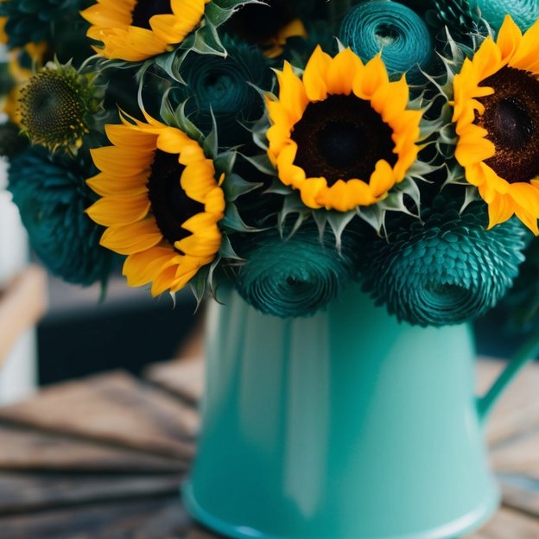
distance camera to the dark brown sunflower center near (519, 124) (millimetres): 913
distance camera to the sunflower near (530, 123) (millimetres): 917
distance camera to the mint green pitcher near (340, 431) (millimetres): 1020
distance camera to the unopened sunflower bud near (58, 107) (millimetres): 928
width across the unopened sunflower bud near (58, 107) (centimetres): 4.5
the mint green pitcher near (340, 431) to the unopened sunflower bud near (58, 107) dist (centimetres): 26.6
